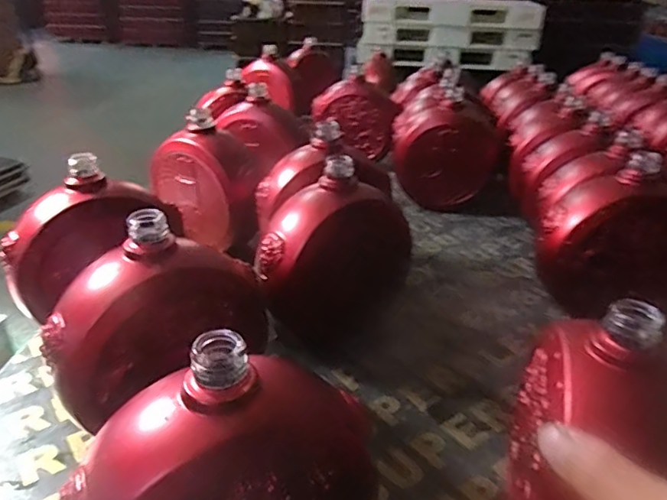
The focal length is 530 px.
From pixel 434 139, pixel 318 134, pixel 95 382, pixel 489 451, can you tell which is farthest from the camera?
pixel 434 139

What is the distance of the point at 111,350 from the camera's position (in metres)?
0.310

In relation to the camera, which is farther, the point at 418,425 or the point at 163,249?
the point at 418,425

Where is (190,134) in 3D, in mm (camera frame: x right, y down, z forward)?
(-152, -123, 567)

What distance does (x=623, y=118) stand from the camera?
0.884 m

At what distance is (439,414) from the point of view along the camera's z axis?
403mm

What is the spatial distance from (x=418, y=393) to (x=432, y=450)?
0.192 feet

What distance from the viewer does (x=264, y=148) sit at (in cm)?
70.1

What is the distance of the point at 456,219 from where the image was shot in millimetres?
727

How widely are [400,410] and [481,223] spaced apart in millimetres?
369

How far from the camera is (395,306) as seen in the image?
1.745ft

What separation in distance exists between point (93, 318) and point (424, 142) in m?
0.496

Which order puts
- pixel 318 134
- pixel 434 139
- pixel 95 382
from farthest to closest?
pixel 434 139 → pixel 318 134 → pixel 95 382

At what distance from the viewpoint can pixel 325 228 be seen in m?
0.404

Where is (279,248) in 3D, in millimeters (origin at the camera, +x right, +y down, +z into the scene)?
(-42, -1, 411)

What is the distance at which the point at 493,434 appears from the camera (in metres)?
0.388

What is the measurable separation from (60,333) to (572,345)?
0.915ft

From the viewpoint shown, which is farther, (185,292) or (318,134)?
(318,134)

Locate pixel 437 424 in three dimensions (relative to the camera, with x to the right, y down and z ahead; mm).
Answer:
(77, 130, 394)

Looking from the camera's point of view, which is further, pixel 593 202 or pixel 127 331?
pixel 593 202

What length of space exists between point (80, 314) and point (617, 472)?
28.0 cm

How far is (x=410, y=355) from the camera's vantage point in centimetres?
46.7

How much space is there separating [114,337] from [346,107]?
23.78 inches
